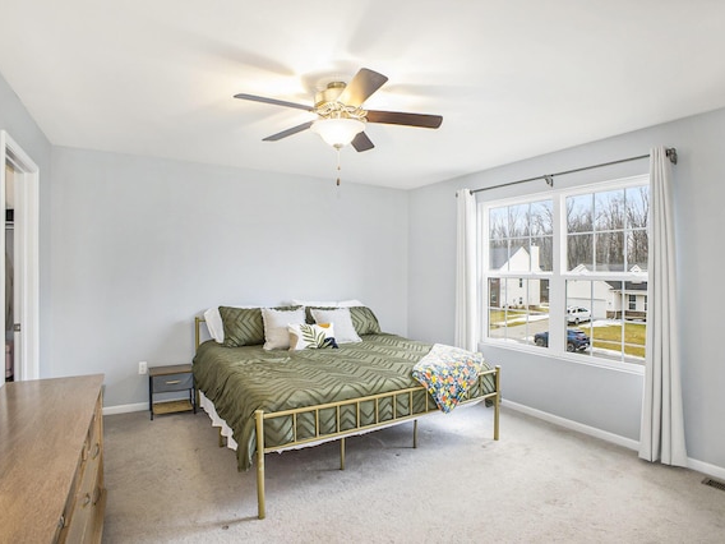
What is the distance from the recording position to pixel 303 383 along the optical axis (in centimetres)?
272

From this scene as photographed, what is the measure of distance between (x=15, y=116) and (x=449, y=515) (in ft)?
11.4

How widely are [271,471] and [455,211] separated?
10.8 feet

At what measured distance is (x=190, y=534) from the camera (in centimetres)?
219

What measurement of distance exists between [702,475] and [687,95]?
246 centimetres

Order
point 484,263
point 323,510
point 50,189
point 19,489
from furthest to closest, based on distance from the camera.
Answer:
1. point 484,263
2. point 50,189
3. point 323,510
4. point 19,489

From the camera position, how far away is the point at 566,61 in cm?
221

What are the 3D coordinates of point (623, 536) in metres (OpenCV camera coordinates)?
(1.34, 1.36, 2.19)

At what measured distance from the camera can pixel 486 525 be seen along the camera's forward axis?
7.50 feet

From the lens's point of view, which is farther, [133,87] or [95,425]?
[133,87]

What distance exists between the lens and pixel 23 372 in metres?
3.13

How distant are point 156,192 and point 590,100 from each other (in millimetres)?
3692

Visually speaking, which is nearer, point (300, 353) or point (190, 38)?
point (190, 38)

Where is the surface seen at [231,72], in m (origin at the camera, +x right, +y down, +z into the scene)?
(-0.71, -1.08, 2.31)

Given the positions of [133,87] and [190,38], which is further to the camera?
[133,87]

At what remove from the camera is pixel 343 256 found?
5117 millimetres

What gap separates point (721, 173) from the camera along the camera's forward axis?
281 centimetres

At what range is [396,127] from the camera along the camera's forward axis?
10.5ft

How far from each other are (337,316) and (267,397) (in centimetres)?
189

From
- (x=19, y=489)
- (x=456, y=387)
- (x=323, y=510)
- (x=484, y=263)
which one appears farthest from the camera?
(x=484, y=263)

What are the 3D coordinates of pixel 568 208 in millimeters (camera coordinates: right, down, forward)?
(1851, -567, 3832)

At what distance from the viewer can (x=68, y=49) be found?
6.86 feet

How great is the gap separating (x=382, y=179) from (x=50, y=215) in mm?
3246
